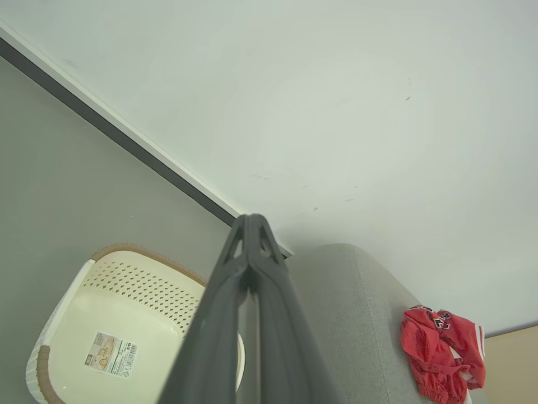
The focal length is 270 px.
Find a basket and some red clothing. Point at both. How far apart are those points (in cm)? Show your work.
Basket: pixel (105, 351), depth ≈ 45.9 cm
Red clothing: pixel (439, 331), depth ≈ 54.9 cm
Offset across the image ≈ 65.1 cm
Depth offset = 54.9 - 45.9 = 9.0 cm
Distance = sqrt(offset across the image^2 + depth offset^2) = sqrt(65.1^2 + 9.0^2) = 65.7 cm
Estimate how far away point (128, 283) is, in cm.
48.8
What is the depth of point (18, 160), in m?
0.486
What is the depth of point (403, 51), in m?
0.502
